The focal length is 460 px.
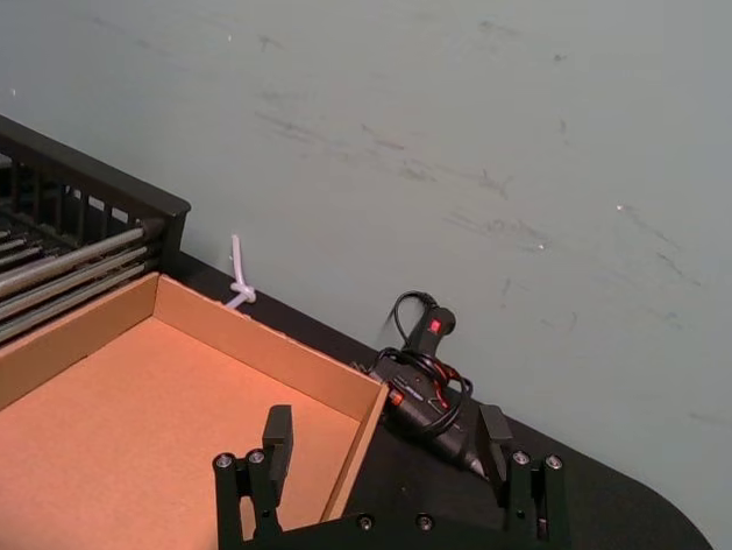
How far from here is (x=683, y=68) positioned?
0.307 meters

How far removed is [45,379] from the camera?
0.917ft

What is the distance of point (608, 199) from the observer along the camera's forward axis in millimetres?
345

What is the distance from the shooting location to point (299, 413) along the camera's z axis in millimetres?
331

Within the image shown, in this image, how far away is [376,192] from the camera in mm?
397

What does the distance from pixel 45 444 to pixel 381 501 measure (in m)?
0.196

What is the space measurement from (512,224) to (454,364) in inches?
5.53

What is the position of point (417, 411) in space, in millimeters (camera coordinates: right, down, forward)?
(38, 100, 334)

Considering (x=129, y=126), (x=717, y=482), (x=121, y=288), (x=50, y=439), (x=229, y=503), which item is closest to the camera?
(x=229, y=503)

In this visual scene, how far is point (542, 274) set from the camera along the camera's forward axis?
37.7cm

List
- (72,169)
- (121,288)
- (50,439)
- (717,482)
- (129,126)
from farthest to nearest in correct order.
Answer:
(129,126) > (717,482) > (72,169) > (121,288) > (50,439)

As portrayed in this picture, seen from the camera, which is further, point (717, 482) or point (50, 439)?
point (717, 482)

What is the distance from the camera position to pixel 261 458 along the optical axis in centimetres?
15.1

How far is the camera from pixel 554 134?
0.342m

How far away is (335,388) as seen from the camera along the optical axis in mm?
340

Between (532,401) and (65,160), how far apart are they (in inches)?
17.45

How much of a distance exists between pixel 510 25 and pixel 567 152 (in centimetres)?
10.1

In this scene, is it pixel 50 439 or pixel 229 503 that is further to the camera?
pixel 50 439

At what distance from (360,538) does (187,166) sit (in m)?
0.414

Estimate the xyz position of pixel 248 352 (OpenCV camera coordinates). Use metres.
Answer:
(-0.090, 0.060, 0.352)

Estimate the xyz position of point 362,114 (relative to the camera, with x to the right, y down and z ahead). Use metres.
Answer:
(-0.003, -0.132, 0.381)

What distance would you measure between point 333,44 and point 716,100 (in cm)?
27.9

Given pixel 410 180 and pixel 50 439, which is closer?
pixel 50 439
